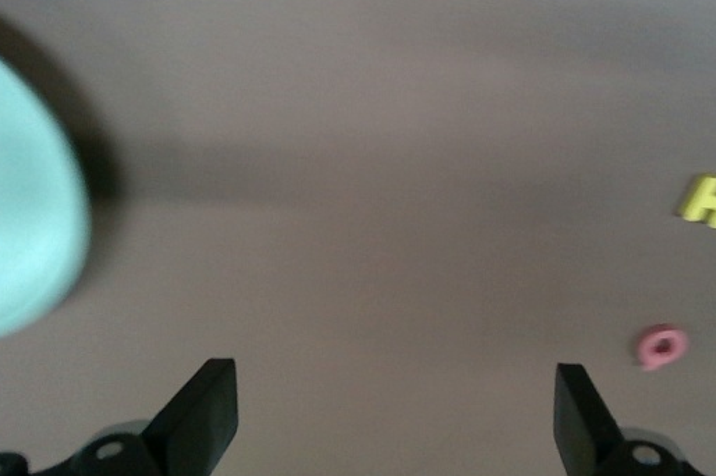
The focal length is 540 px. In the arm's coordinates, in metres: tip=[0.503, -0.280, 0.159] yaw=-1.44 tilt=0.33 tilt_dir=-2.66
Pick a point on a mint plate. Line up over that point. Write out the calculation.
Mint plate: pixel (22, 208)
Spot straight below the gripper: (378, 182)
Offset right in the image: about -0.192 m
Offset up in the image: about 0.001 m
Image right, in the arm's axes = (cos(yaw), sin(yaw)) = (cos(-1.44), sin(-1.44)) = (0.130, -0.991)
Image up, in the arm's axes = (-sin(yaw), cos(yaw)) = (0.991, 0.130)
Move = offset right * image right + offset up * image up = -0.192 * (0.130, -0.991) + 0.001 * (0.991, 0.130) = (-0.024, 0.190) m
New position = tip + move = (0.503, -0.280) + (-0.024, 0.190) = (0.479, -0.090) m
Distance to move = sqrt((-0.024)^2 + 0.190^2) = 0.192 m
Lined up already (within 0.02 m)? 0.192 >= 0.02, so no
